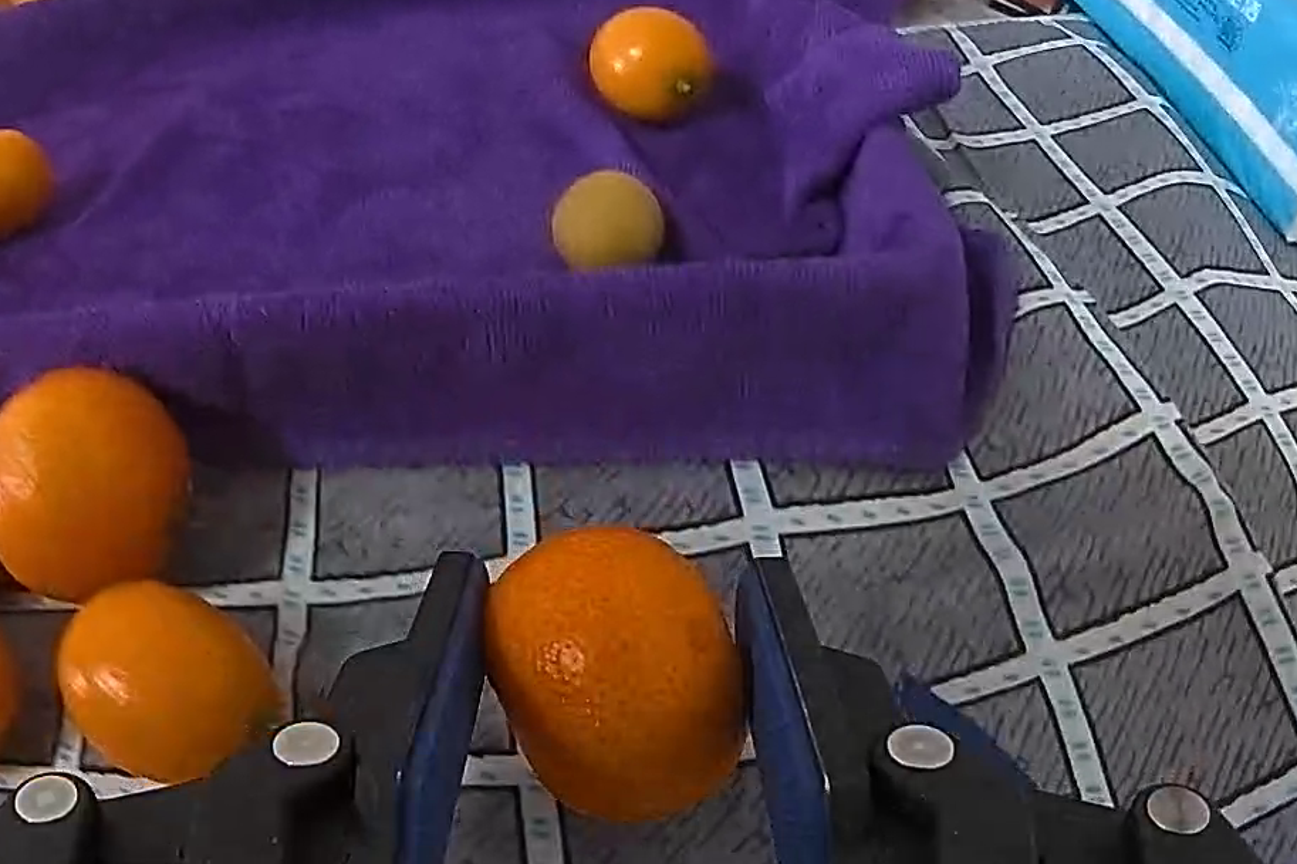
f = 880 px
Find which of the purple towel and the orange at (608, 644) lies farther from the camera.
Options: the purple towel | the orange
the purple towel

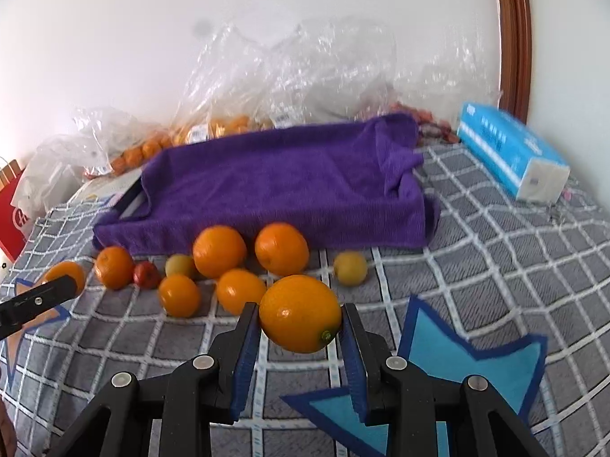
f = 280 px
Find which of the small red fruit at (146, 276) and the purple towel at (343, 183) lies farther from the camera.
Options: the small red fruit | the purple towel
the purple towel

